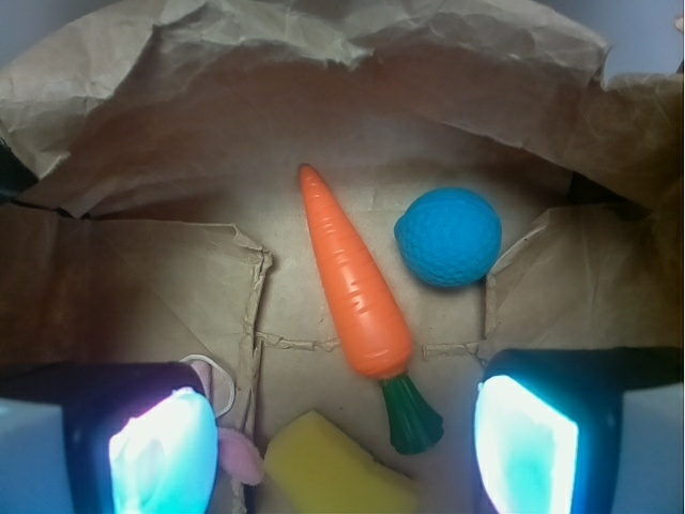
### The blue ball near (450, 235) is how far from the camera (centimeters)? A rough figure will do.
13 cm

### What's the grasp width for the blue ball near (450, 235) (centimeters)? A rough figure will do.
4 cm

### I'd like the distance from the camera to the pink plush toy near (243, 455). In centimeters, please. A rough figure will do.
14 cm

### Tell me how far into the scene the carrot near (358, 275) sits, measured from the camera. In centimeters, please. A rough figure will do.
14 cm

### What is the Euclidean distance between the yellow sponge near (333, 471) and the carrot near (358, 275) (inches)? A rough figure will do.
3 in

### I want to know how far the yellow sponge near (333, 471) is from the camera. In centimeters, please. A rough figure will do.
13 cm

